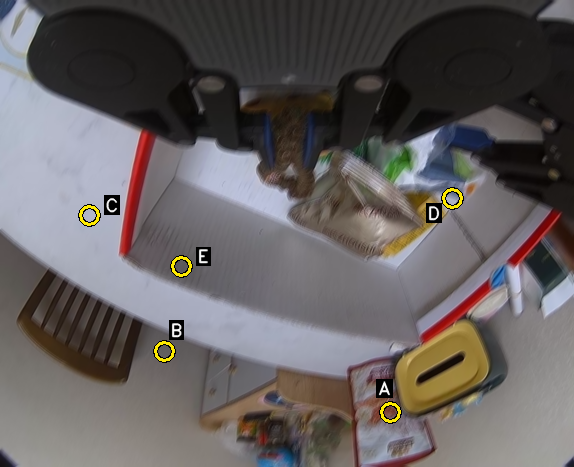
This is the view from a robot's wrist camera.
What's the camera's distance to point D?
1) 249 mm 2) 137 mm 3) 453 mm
1
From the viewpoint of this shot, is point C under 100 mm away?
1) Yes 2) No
2
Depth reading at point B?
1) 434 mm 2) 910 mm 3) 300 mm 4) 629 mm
2
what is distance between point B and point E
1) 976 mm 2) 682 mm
1
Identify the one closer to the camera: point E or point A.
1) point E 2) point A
1
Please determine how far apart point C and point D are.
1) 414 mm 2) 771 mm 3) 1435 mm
1
